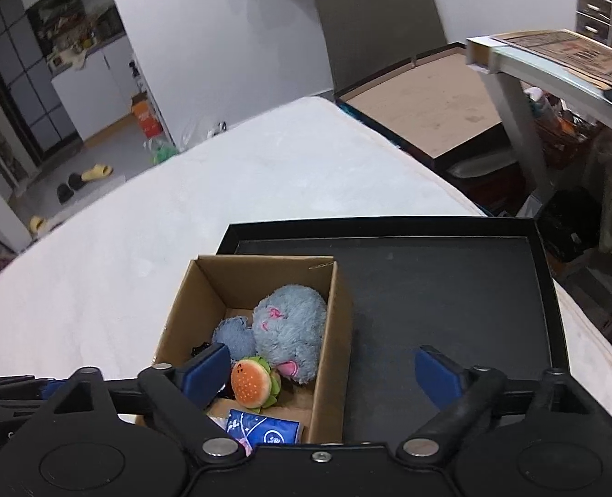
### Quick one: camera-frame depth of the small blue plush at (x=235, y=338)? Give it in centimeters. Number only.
35.3

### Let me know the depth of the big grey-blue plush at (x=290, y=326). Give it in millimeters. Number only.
300

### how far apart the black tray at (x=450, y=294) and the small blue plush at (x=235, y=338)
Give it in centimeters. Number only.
24.6

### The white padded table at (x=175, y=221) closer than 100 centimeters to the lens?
yes

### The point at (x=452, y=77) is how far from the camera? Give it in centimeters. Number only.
70.0

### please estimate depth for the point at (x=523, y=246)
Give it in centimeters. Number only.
37.5

